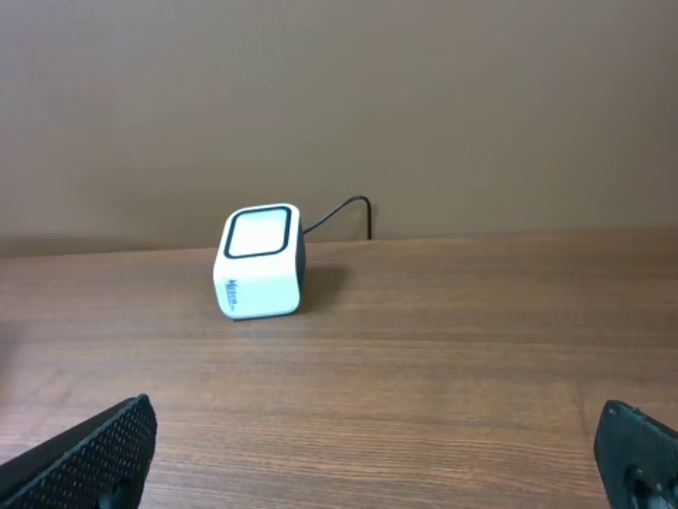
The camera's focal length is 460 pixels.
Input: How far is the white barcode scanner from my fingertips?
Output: ~404 mm
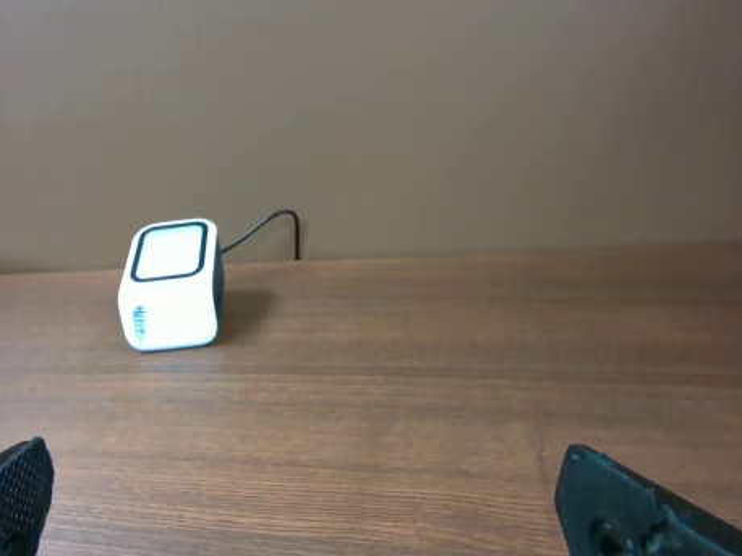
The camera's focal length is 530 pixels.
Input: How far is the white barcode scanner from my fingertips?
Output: ~404 mm
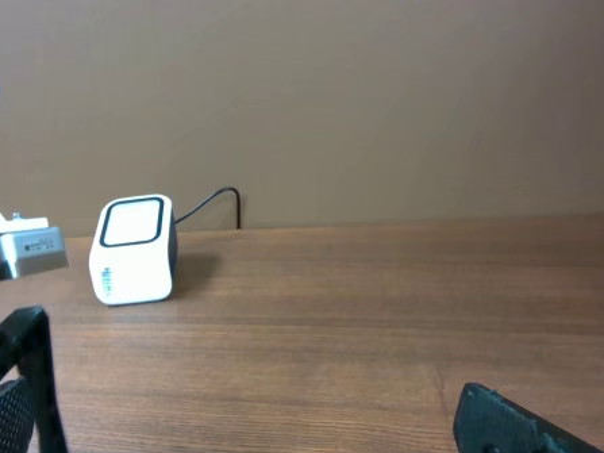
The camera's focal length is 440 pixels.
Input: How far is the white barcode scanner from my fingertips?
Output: ~404 mm
